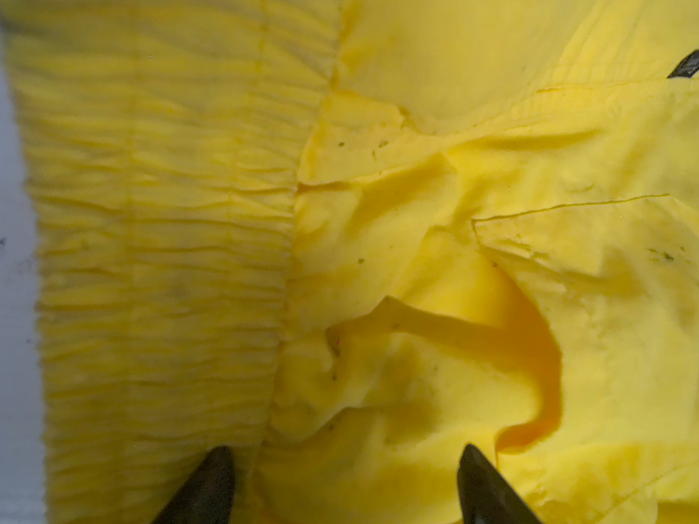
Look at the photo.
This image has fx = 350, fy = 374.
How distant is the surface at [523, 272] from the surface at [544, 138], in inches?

2 in

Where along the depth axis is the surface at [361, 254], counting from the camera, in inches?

4 in

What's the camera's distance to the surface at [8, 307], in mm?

91 mm

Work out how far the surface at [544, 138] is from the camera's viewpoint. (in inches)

6 in

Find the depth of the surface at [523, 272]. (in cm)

14 cm

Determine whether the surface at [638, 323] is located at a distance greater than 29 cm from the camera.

No

